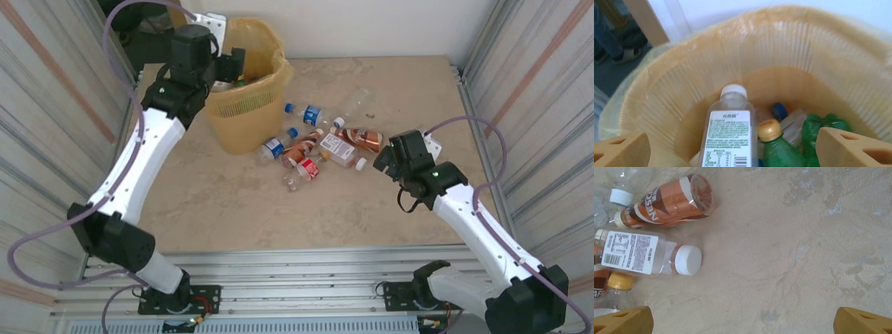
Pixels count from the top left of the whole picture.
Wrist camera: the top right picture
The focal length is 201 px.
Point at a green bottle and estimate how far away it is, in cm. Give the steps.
Pixel: (783, 156)
Edges: (763, 162), (797, 149)
Size in the image = sqrt((797 - 763)^2 + (162 - 149)^2) = 36 px
Actual size ≈ 4.7 cm
Distance = focal length * actual size / size in the image = 201 * 4.7 / 36 = 26.2 cm
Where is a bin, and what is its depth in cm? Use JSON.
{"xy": [721, 61], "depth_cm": 26.7}
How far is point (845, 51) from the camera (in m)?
0.219
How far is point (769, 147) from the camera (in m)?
0.252
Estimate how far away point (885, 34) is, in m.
0.183
